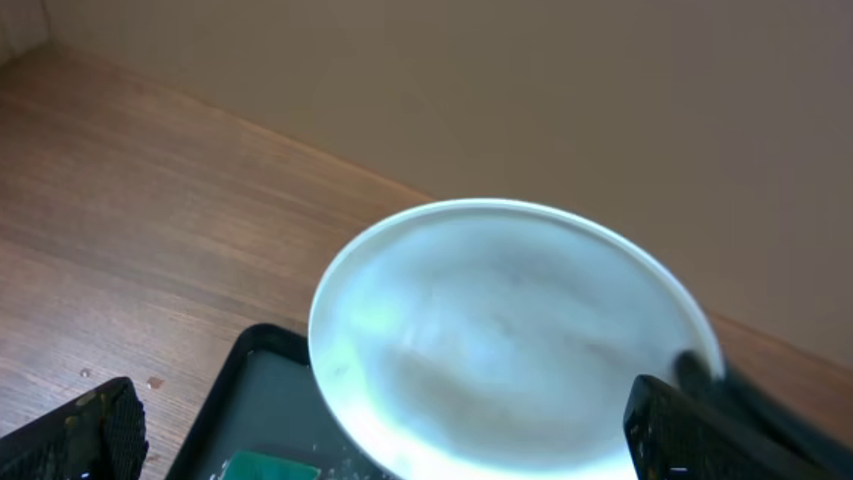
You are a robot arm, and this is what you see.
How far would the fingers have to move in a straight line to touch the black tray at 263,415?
Around 35.1 centimetres, I'd say.

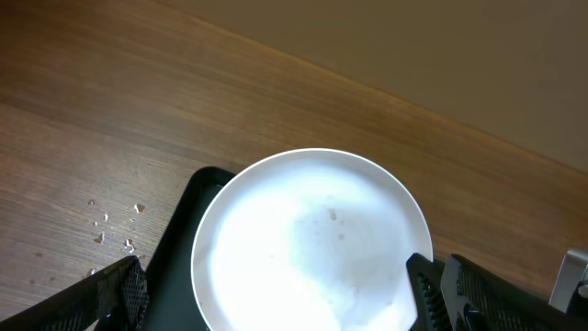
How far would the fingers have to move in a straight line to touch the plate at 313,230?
Around 15.3 centimetres, I'd say.

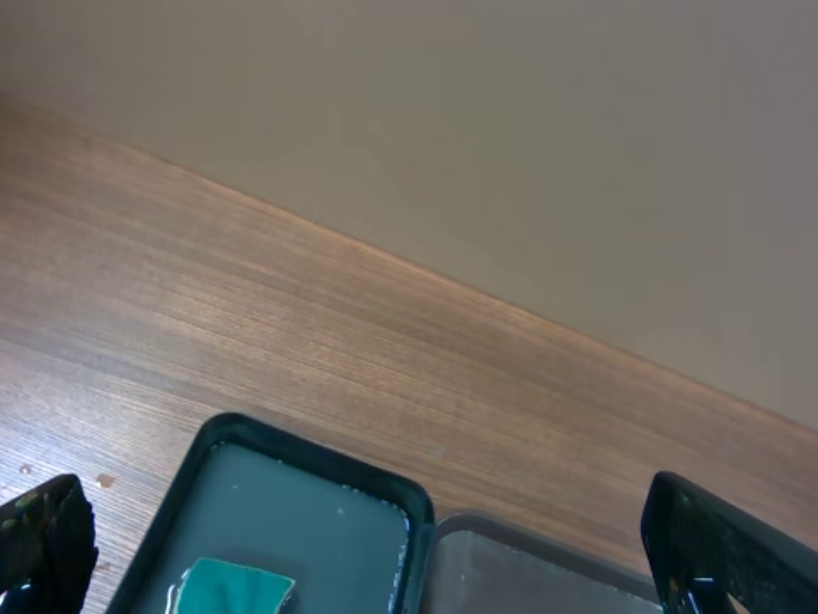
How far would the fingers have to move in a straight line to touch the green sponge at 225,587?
Around 30.9 centimetres, I'd say.

